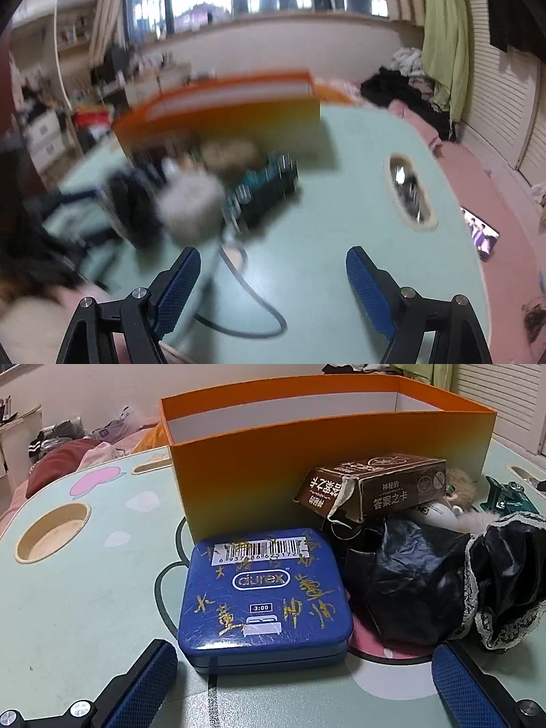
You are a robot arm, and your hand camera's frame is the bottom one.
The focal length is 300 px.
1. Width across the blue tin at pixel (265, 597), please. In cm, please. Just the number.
6.2
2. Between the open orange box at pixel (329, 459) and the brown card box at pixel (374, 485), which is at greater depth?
open orange box
